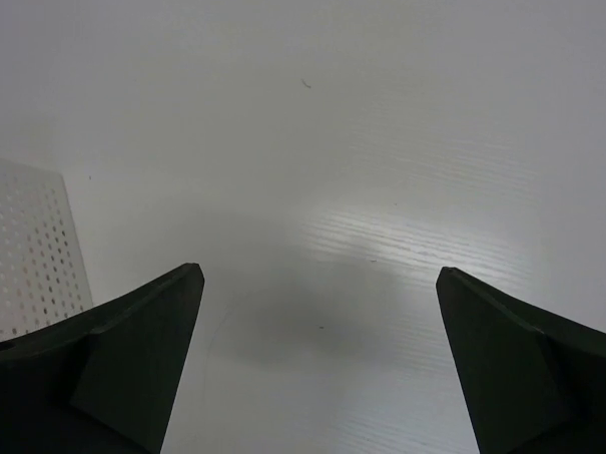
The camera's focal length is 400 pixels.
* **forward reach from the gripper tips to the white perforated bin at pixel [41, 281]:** 98 millimetres
